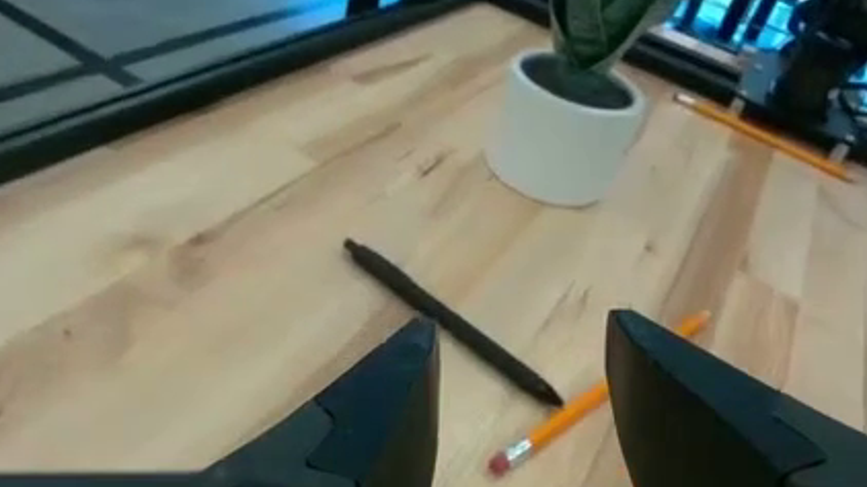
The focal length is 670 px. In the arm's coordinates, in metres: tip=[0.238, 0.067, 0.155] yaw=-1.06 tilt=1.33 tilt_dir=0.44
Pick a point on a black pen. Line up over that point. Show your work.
Black pen: at (372, 261)
Where the gripper would land: below the image
Error right in the image ≈ -0.016 m
Error up in the image ≈ 0.211 m
Image right, in the arm's axes = (cos(yaw), sin(yaw)) = (cos(-1.06), sin(-1.06)) = (0.489, -0.872)
Image up, in the arm's axes = (-sin(yaw), cos(yaw)) = (0.872, 0.489)
Move = error right · image right + error up · image up = -0.016 · (0.489, -0.872) + 0.211 · (0.872, 0.489) = (0.176, 0.117) m
Goal = tip + move = (0.238, 0.067) + (0.176, 0.117) = (0.414, 0.184) m
Distance to move = √(0.176² + 0.117²) = 0.211 m
Already lined up (within 0.02 m)? 0.211 ≥ 0.02, so no
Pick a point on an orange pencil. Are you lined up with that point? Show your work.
Orange pencil: at (582, 405)
Where the gripper would land: below the image
Error right in the image ≈ 0.096 m
Error up in the image ≈ 0.138 m
Image right, in the arm's axes = (cos(yaw), sin(yaw)) = (cos(-1.06), sin(-1.06)) = (0.489, -0.872)
Image up, in the arm's axes = (-sin(yaw), cos(yaw)) = (0.872, 0.489)
Move = error right · image right + error up · image up = 0.096 · (0.489, -0.872) + 0.138 · (0.872, 0.489) = (0.167, -0.016) m
Goal = tip + move = (0.238, 0.067) + (0.167, -0.016) = (0.405, 0.051) m
Distance to move = √(0.167² + (-0.016)²) = 0.168 m
Lined up (within 0.02 m)? 0.168 ≥ 0.02, so no
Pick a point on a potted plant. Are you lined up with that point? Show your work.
Potted plant: at (572, 114)
Where the gripper would land: below the image
Error right in the image ≈ 0.088 m
Error up in the image ≈ 0.312 m
Image right, in the arm's axes = (cos(yaw), sin(yaw)) = (cos(-1.06), sin(-1.06)) = (0.489, -0.872)
Image up, in the arm's axes = (-sin(yaw), cos(yaw)) = (0.872, 0.489)
Move = error right · image right + error up · image up = 0.088 · (0.489, -0.872) + 0.312 · (0.872, 0.489) = (0.315, 0.076) m
Goal = tip + move = (0.238, 0.067) + (0.315, 0.076) = (0.553, 0.143) m
Distance to move = √(0.315² + 0.076²) = 0.324 m
Lined up (within 0.02 m)? 0.324 ≥ 0.02, so no
